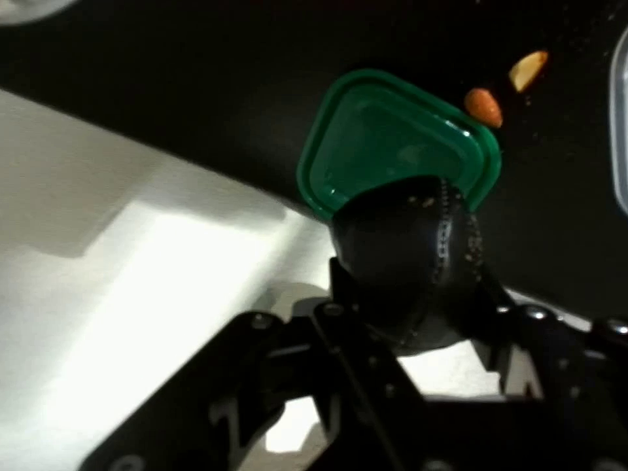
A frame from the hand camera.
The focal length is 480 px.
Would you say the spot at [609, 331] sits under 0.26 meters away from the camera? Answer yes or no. yes
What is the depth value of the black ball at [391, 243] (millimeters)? 149 millimeters
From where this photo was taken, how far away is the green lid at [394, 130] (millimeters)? 230 millimeters
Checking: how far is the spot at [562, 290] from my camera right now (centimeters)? 25.7 centimeters
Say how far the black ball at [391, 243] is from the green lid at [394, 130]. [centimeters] 9.8 centimeters
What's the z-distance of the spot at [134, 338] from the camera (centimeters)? 21.1 centimeters
